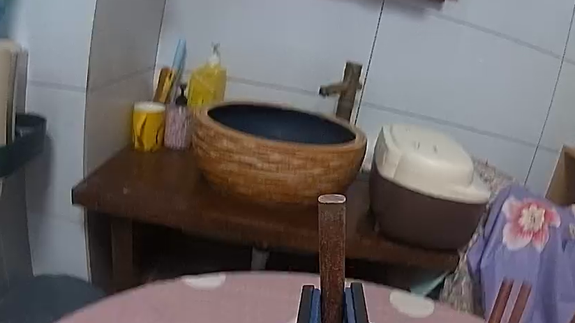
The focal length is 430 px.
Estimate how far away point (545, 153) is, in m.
1.270
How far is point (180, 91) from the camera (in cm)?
101.4
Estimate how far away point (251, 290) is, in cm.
58.7
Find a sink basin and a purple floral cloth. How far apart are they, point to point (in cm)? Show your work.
Sink basin: at (263, 152), depth: about 76.8 cm
Purple floral cloth: at (554, 250), depth: about 80.8 cm
Difference in the image plane: about 62.1 cm
Depth difference = 80.8 - 76.8 = 4.0 cm
Total distance = sqrt(difference in the image plane^2 + depth difference^2) = sqrt(62.1^2 + 4.0^2) = 62.2 cm
